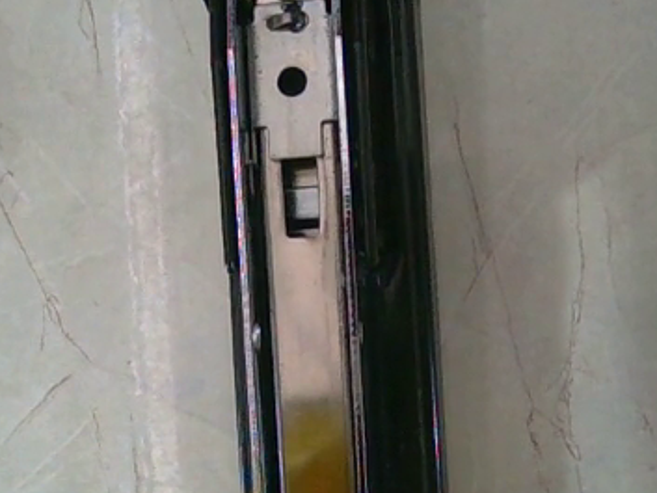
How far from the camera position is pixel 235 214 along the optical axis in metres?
0.101

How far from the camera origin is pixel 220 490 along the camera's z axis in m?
0.131

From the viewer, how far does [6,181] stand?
13.7 centimetres

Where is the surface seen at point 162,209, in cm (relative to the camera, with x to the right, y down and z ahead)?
(-3.0, -0.7, 13.1)

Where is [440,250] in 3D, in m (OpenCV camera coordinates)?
(0.018, 0.001, 0.123)

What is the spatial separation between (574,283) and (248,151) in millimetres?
57

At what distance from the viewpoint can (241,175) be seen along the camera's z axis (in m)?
0.101

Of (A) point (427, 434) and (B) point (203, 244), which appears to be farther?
(B) point (203, 244)

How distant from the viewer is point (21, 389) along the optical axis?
138mm

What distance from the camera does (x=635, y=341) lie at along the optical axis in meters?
0.118

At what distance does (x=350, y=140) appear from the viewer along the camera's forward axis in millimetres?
100

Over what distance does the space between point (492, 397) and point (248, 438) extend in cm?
4.5

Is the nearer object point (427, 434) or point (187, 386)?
point (427, 434)

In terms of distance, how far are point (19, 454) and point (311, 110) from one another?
0.091 meters

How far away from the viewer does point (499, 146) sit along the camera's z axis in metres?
0.121
